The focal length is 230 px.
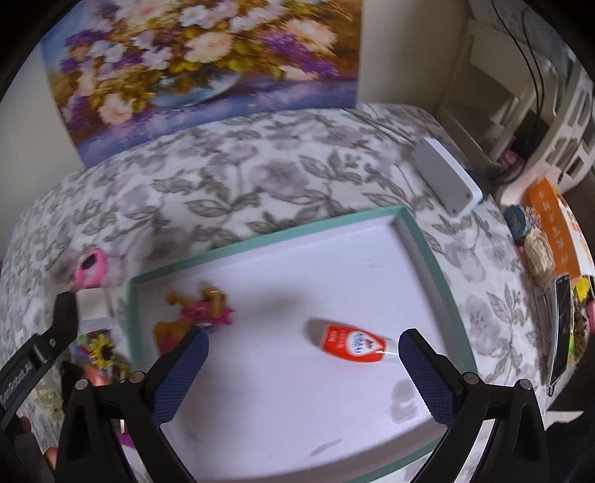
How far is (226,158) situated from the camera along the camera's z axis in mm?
280

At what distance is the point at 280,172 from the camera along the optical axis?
267 millimetres

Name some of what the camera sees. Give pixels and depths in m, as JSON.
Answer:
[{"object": "toy", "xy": [203, 308], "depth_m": 0.172}, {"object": "tray", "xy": [372, 285], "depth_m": 0.208}, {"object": "red bottle", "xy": [351, 344], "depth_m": 0.166}]

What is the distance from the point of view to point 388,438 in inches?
5.83

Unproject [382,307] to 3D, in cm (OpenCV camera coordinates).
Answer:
(7.5, 4.3, 19.9)

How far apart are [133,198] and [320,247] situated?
0.873 feet

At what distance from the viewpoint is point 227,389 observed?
168 mm

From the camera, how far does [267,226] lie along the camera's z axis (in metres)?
0.234

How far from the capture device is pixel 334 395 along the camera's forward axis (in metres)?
0.167

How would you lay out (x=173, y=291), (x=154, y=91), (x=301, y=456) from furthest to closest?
(x=154, y=91)
(x=173, y=291)
(x=301, y=456)

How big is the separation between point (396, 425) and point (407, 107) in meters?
0.532

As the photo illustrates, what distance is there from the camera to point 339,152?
27.5 centimetres

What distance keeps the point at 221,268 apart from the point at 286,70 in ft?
1.048

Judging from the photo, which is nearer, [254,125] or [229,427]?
[229,427]

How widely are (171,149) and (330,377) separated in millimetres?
385

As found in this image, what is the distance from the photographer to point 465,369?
158 millimetres

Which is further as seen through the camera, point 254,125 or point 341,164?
point 254,125

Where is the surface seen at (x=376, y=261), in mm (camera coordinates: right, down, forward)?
(74, -1, 218)
